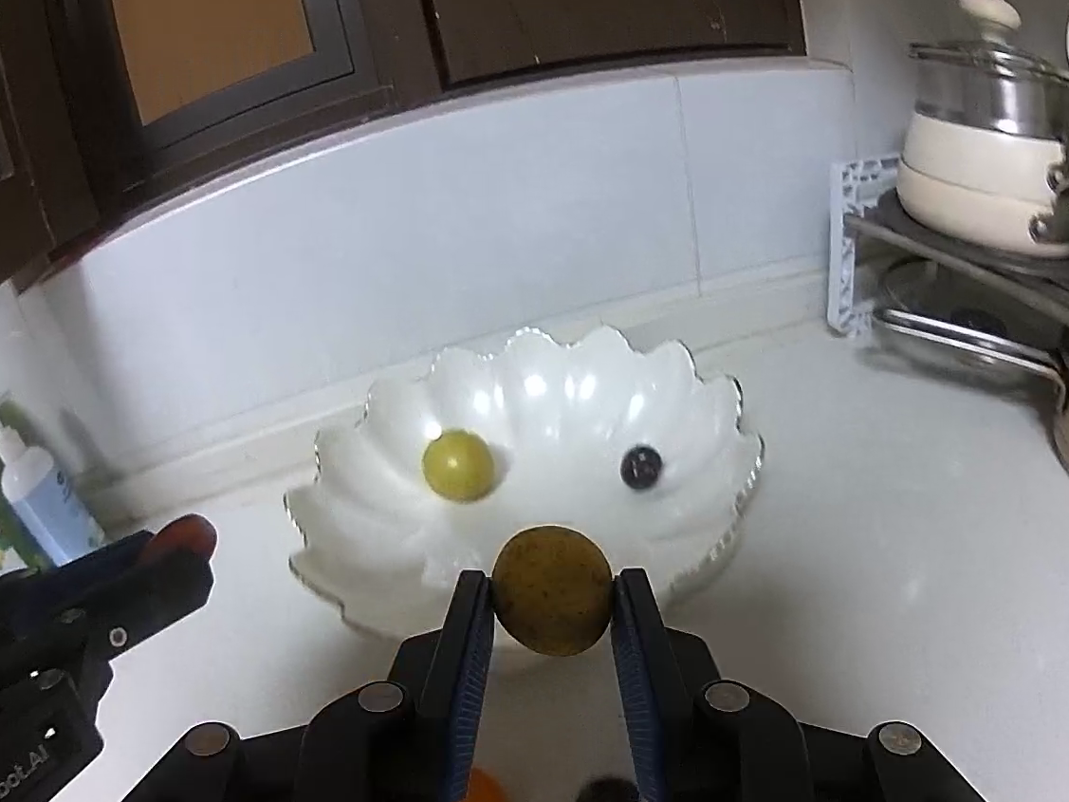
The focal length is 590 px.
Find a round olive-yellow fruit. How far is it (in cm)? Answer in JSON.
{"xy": [552, 592], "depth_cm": 11.3}
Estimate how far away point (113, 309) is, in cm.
37.6
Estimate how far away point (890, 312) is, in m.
0.383
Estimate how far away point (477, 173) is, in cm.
40.6
